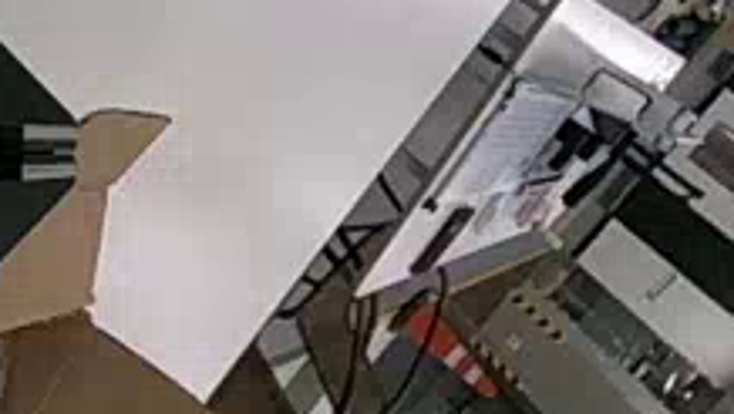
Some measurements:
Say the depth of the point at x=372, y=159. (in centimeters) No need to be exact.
Maybe 59 centimeters.
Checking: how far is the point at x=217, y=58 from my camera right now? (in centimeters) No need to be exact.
The depth is 38 centimeters.
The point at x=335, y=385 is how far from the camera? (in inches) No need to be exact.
Roughly 81 inches from the viewpoint.
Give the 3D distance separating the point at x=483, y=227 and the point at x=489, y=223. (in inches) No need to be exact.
Estimated: 2 inches.
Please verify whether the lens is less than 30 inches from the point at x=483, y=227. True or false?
False
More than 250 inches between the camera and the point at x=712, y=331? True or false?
True
